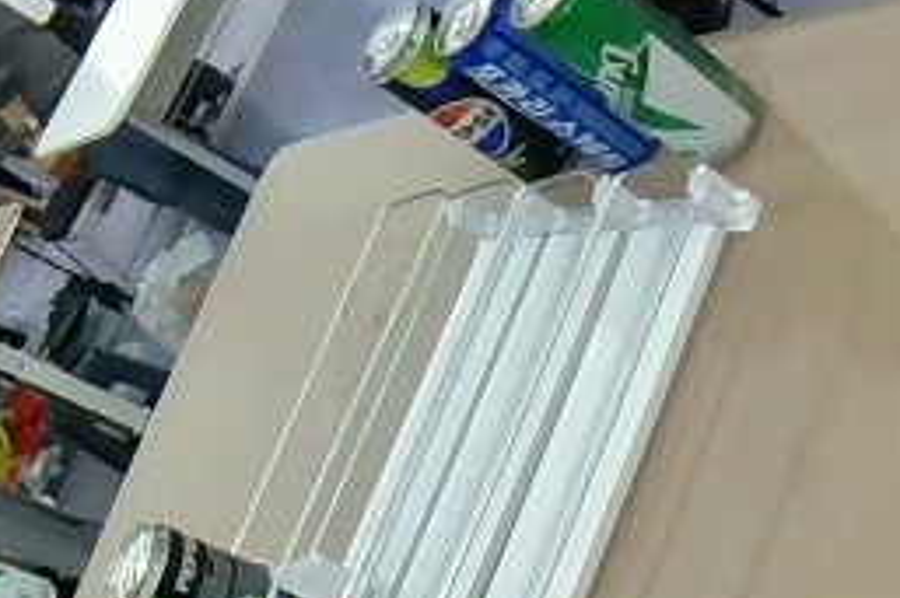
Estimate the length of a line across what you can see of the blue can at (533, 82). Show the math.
Real size: about 13.8 cm
Opposite edges: (448, 1), (625, 170)
Size in the image = sqrt((625 - 448)^2 + (170 - 1)^2) = 245 px
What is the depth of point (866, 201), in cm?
53.4
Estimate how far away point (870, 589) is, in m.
0.45
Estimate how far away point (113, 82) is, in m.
2.05
